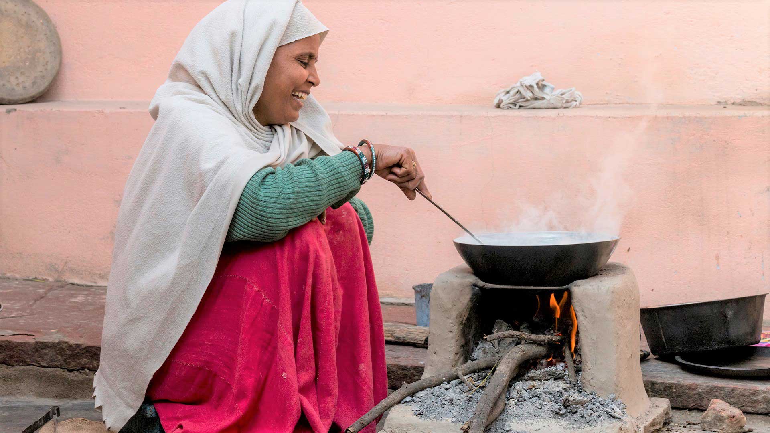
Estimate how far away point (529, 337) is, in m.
2.62
